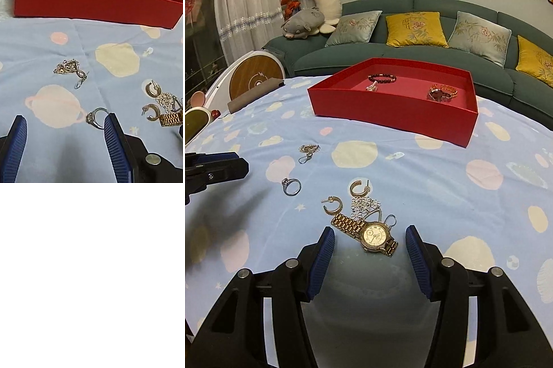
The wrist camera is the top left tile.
the red tray at (x=92, y=10) depth from viewpoint - 23.7 cm
range to the point at (x=31, y=140) - 15.3 cm
the gold watch at (x=182, y=116) or the point at (x=158, y=38) farther away - the point at (x=158, y=38)
range to the point at (x=84, y=106) - 18.4 cm
